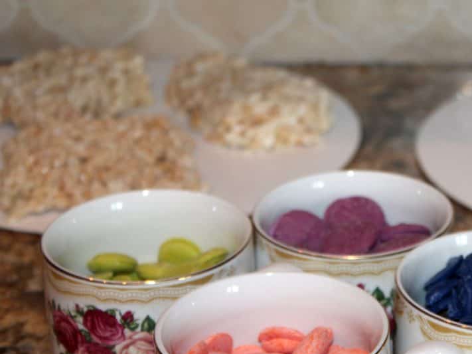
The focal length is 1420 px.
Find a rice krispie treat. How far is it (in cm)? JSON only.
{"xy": [249, 103], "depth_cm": 79.5}
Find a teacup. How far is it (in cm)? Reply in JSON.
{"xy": [126, 308], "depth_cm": 54.4}
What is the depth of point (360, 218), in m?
0.622
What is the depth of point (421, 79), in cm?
94.3
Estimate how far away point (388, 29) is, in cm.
95.6
